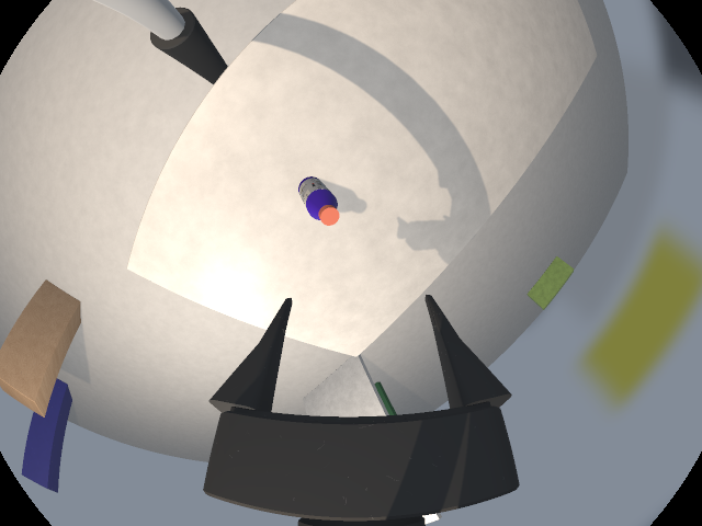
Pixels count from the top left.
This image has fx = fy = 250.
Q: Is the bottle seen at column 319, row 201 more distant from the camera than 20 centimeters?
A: Yes.
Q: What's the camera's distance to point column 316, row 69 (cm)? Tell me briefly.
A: Seen from the camera, point column 316, row 69 lies at a depth of 36.3 centimeters.
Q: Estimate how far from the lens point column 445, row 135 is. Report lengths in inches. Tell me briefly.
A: Seen from the camera, point column 445, row 135 lies at a depth of 20.5 inches.
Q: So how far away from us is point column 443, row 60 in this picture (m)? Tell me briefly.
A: The range from the camera to point column 443, row 60 is 0.409 meters.
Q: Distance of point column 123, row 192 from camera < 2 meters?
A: Yes.
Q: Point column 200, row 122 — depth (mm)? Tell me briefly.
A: The distance between the lens and point column 200, row 122 is 345 millimeters.
